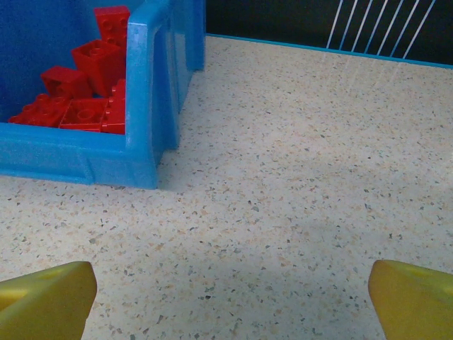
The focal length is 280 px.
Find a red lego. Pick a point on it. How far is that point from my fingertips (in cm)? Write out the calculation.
Where the fingertips would meet: at (231, 275), depth ≈ 9.3 cm
Red lego: at (64, 81), depth ≈ 23.8 cm
Forward = object depth - fingertip depth = 23.8 - 9.3 = 14.5 cm
Right of the fingertips ≈ -14.3 cm
Down from the fingertips ≈ -11.3 cm
Straight-line distance = √(forward² + right² + down²) = √(14.5² + (-14.3)² + (-11.3)²) = 23.3 cm
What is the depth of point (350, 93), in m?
0.310
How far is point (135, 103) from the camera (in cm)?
14.6
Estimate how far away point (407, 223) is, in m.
0.197
